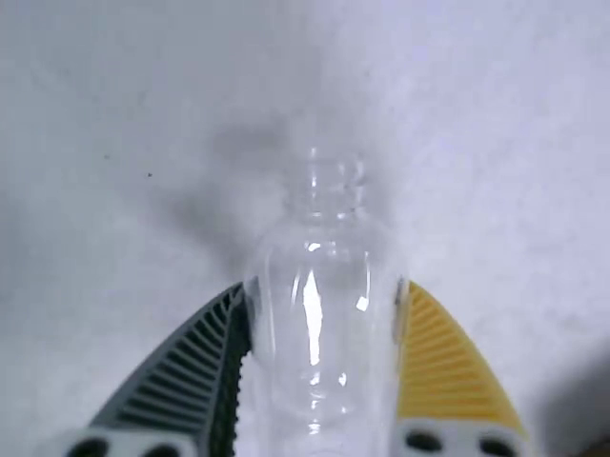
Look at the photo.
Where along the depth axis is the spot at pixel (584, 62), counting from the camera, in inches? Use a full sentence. Along the camera's viewing axis, the spot at pixel (584, 62) is 4.5 inches out.
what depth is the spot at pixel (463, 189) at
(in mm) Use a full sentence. In camera coordinates, the spot at pixel (463, 189) has a depth of 126 millimetres.
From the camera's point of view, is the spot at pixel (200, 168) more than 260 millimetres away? No
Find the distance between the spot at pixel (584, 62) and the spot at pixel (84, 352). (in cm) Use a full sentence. Between the spot at pixel (584, 62) and the spot at pixel (84, 352), the distance is 17.0 centimetres.
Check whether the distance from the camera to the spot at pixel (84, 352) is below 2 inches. No
